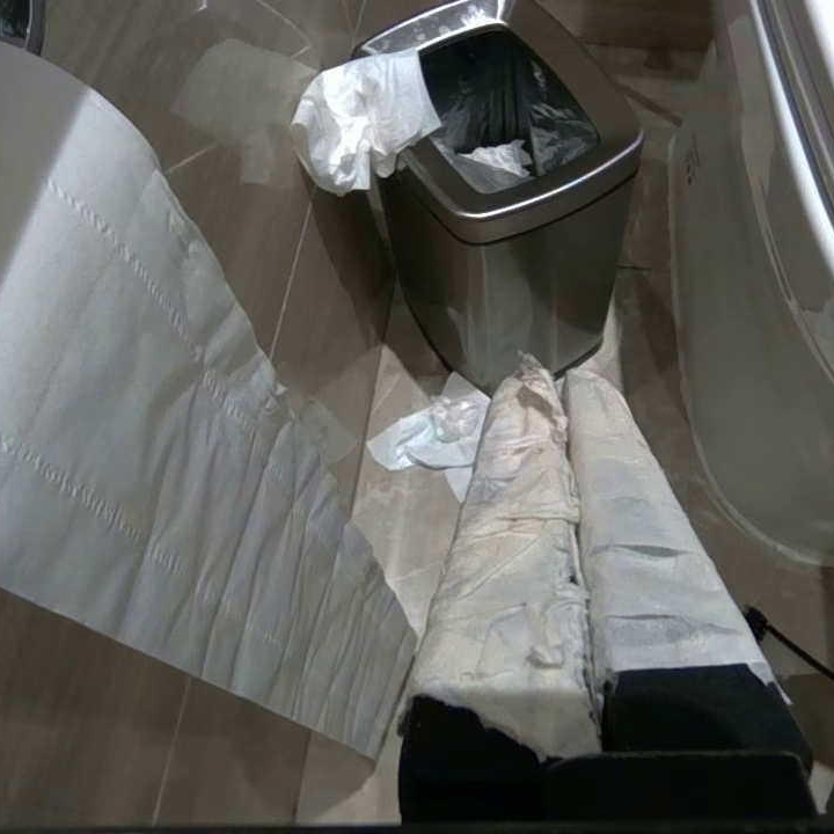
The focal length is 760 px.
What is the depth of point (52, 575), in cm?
15.6
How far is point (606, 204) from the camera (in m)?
0.603
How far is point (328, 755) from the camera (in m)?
0.643
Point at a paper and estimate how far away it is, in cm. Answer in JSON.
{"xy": [19, 421], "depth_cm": 14.3}
